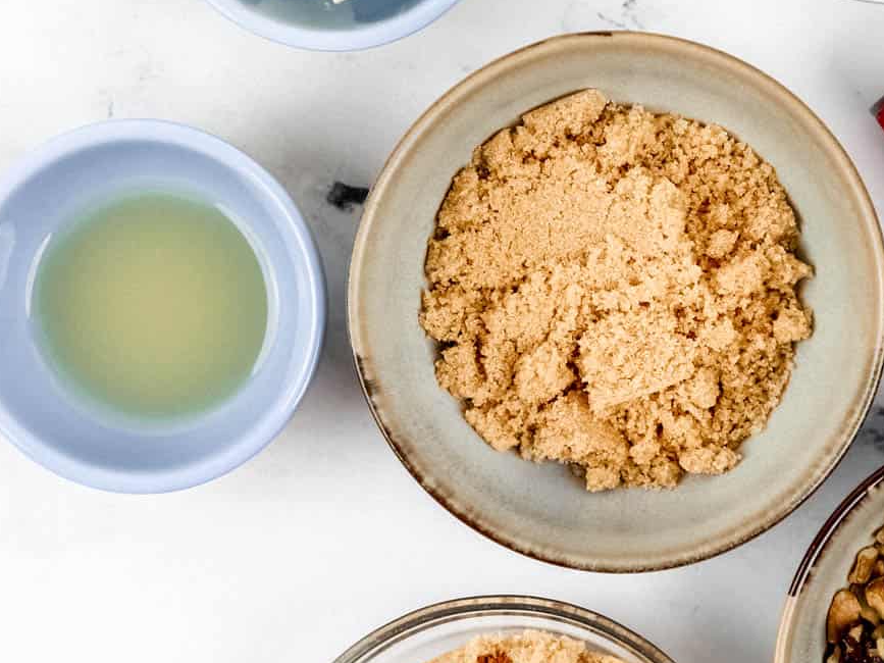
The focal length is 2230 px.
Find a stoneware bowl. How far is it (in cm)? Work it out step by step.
Pixel: (556, 490)
Endpoints: (369, 399), (878, 223)
Size in the image = sqrt((878 - 369)^2 + (399 - 223)^2) = 539 px
Actual size ≈ 15.3 cm
Depth = focal length * actual size / size in the image = 2230 * 15.3 / 539 = 63.3 cm
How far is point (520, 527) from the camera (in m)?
0.635
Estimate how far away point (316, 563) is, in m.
0.686
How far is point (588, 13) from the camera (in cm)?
67.6
